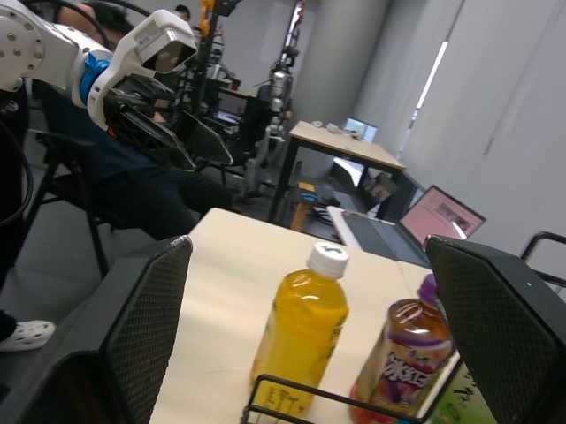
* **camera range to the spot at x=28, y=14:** 0.291 m.
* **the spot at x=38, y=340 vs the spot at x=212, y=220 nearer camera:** The spot at x=212, y=220.
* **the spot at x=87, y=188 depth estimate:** 1.168 m.
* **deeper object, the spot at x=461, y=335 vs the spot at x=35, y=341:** The spot at x=35, y=341.
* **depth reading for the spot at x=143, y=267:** 0.073 m.
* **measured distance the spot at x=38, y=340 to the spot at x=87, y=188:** 0.507 m.
